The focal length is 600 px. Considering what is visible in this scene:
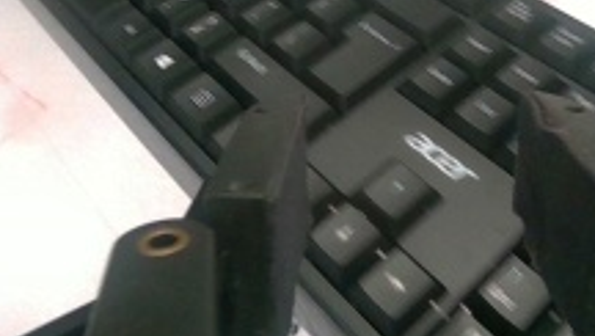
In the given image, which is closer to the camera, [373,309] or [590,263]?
[590,263]

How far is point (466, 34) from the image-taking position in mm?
189

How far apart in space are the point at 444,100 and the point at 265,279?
11.5 cm

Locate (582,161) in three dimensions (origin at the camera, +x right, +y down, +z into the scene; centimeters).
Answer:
(3.8, -0.1, 7.6)

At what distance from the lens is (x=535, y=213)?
3.64 inches

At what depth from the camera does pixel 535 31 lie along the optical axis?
0.613 feet

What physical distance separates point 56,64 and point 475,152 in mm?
165

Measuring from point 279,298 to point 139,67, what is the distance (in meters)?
0.145

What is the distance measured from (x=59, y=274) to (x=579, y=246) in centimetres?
15.3

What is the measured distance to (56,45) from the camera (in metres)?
0.247

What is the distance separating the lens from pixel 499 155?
0.166 meters

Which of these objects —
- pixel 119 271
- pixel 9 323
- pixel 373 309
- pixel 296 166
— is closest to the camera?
pixel 119 271

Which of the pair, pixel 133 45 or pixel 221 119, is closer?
pixel 221 119

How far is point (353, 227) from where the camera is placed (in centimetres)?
15.8

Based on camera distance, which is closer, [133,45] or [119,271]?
[119,271]

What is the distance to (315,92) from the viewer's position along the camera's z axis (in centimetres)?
19.3

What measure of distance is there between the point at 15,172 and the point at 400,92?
13.1 cm

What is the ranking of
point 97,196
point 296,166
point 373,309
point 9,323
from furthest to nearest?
1. point 97,196
2. point 9,323
3. point 373,309
4. point 296,166

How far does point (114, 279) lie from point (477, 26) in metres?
0.162

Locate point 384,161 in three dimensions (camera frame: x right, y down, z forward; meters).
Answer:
(0.025, -0.002, 0.172)

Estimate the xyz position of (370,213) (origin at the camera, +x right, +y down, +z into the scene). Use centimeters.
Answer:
(2.0, 1.2, 16.3)

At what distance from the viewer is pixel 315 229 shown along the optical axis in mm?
163

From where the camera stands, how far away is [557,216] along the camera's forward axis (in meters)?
0.084
